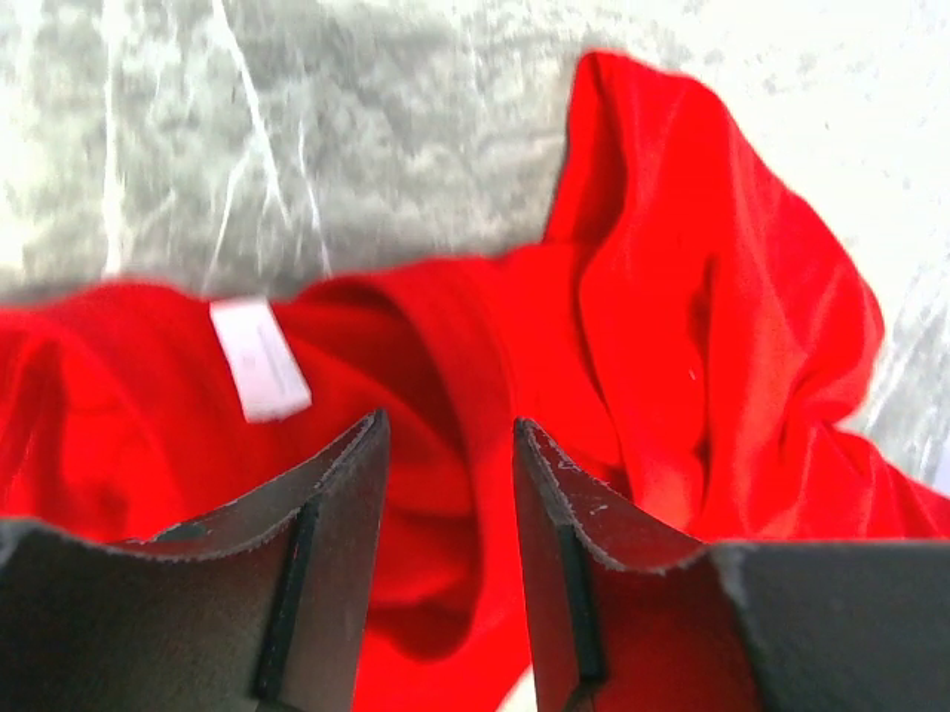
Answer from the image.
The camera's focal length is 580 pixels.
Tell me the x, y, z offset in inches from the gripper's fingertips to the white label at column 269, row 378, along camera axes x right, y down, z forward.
[-1.6, -0.5, -0.7]
